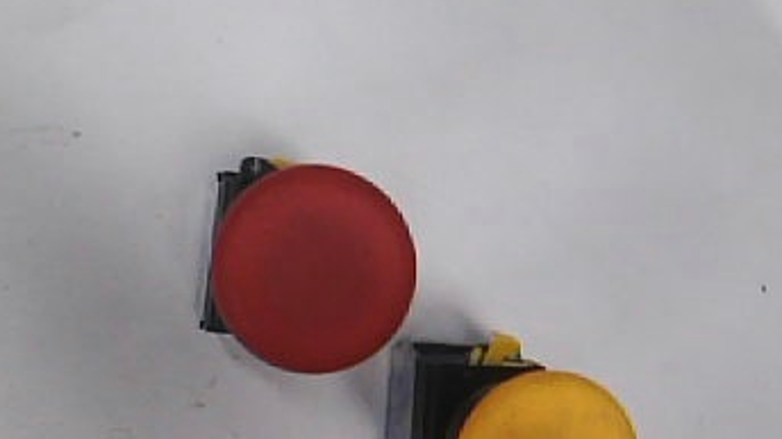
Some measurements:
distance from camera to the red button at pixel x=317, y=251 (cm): 20
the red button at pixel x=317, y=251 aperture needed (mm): 38
